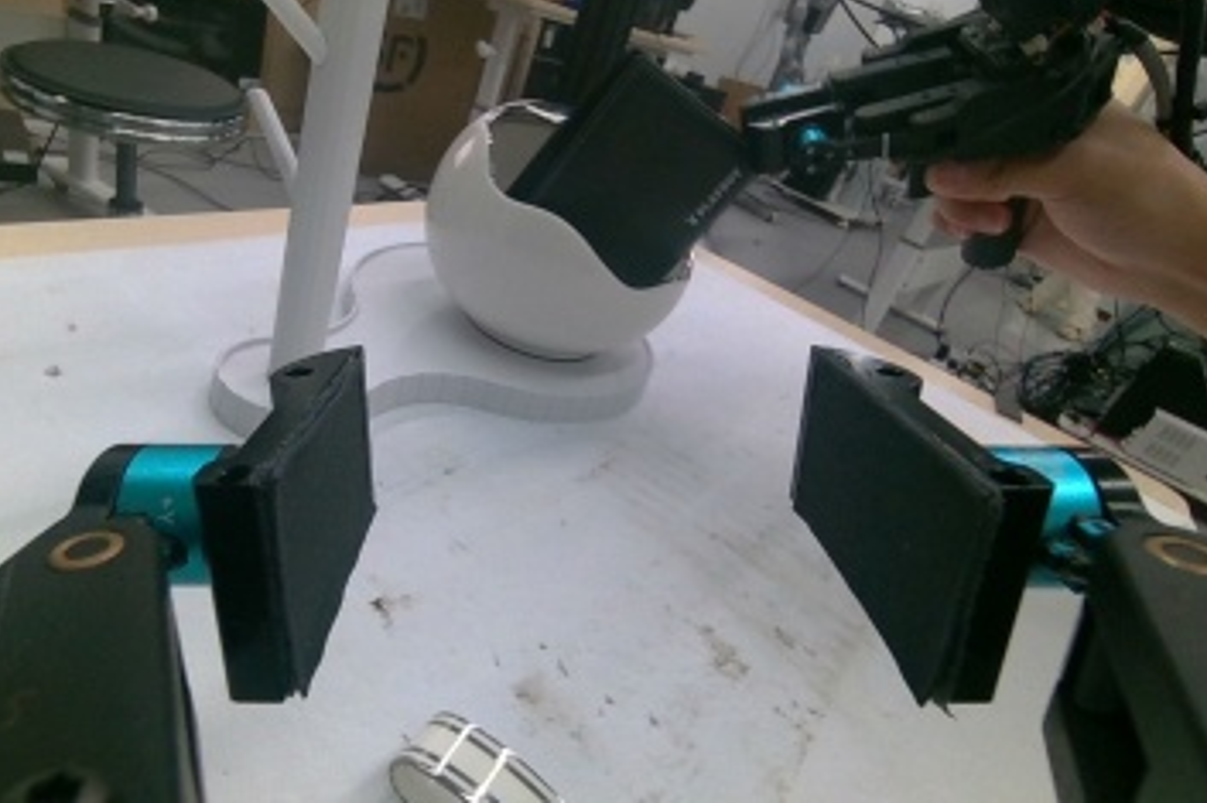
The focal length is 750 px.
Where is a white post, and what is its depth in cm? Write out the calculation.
Position in the image: (336, 152)
Endpoints: (298, 170), (355, 180)
Span in the image = √((355 − 298)² + (180 − 170)²) = 58 px
Physical span ≈ 1.9 cm
Distance from the camera = focal length × physical span / span in the image = 750 × 1.9 / 58 = 24.6 cm
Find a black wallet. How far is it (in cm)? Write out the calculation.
Position in the image: (637, 169)
Endpoints: (588, 238), (696, 97)
Span in the image = √((696 − 588)² + (238 − 97)²) = 178 px
Physical span ≈ 7.1 cm
Distance from the camera = focal length × physical span / span in the image = 750 × 7.1 / 178 = 29.9 cm
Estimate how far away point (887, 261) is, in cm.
252.4
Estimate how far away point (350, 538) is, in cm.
9.4
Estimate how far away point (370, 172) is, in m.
2.63
